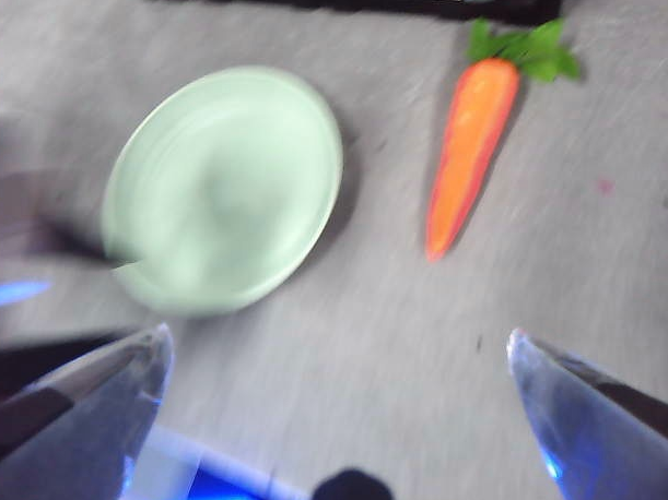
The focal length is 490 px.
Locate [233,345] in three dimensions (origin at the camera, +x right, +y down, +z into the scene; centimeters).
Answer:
(-7.5, 7.1, 36.9)

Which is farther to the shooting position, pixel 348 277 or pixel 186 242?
pixel 186 242

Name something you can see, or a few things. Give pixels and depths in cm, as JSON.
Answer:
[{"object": "green plate", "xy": [221, 189], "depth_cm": 41.4}, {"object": "carrot", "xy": [472, 152], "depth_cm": 33.7}]

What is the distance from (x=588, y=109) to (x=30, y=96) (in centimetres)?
52.4

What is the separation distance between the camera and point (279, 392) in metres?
0.348

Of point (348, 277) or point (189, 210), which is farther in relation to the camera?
point (189, 210)

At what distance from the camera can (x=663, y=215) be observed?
1.023 ft

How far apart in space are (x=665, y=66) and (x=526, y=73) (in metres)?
0.091

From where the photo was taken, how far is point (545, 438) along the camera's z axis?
10.9 centimetres

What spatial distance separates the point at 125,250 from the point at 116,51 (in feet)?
0.715

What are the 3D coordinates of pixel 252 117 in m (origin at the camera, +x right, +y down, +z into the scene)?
(-0.071, -0.115, 0.427)

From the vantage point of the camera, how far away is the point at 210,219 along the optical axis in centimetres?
40.7

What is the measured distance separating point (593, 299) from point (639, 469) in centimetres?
25.5

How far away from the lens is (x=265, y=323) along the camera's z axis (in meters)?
0.367

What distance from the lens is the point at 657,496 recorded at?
77 mm

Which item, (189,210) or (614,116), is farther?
(189,210)

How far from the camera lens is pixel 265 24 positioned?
0.456 m

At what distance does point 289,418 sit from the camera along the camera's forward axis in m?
0.341
